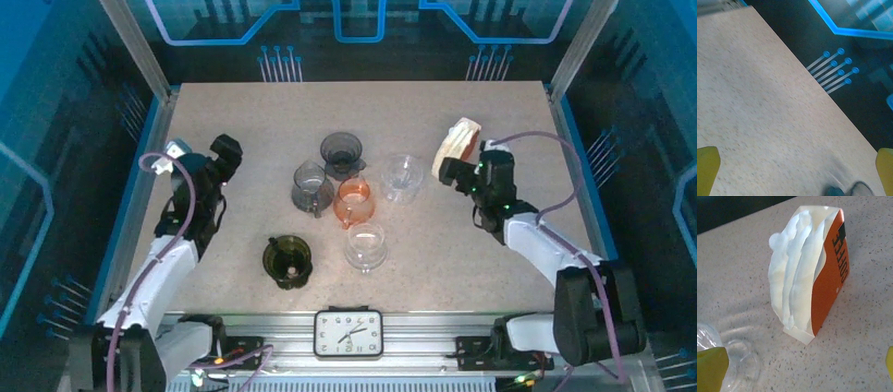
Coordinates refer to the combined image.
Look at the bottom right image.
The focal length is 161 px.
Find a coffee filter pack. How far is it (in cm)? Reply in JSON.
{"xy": [807, 278], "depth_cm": 16.5}
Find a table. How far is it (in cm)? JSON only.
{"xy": [885, 249], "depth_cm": 25.5}
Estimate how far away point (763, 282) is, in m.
0.296
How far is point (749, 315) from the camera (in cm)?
27.0
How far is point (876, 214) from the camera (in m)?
0.295
